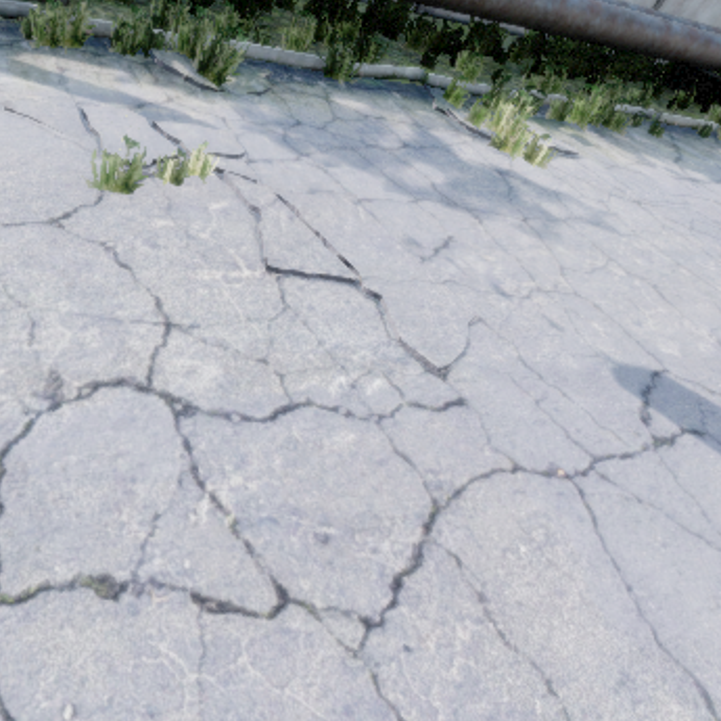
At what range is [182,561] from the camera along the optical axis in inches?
90.6

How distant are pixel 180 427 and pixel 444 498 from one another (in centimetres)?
112

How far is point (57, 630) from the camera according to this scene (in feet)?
6.54

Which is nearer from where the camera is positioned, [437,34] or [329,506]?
[329,506]

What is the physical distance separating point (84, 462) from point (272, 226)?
2.05 meters

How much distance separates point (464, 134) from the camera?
680 centimetres

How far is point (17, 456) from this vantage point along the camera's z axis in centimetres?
230

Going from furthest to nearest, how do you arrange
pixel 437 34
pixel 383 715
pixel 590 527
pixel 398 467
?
pixel 437 34 > pixel 590 527 > pixel 398 467 > pixel 383 715

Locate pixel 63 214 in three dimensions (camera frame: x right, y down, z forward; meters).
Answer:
(-1.61, -0.79, 3.37)

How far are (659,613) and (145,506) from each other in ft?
6.65

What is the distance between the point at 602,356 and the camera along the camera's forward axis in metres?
4.35

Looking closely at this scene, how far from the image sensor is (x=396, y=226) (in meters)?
4.67

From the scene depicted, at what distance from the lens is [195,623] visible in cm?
218

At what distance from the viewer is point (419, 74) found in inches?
304

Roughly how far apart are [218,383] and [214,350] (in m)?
0.21

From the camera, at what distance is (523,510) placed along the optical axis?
311cm

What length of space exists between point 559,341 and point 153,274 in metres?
2.46

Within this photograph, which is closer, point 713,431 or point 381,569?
point 381,569

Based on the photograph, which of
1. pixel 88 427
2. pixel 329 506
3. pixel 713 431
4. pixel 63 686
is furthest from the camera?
pixel 713 431

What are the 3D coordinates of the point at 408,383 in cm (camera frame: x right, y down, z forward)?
(22, 9, 344)

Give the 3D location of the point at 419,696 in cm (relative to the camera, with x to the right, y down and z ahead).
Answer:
(15, 101, 233)

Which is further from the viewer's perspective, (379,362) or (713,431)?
(713,431)

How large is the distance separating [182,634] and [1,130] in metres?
3.22
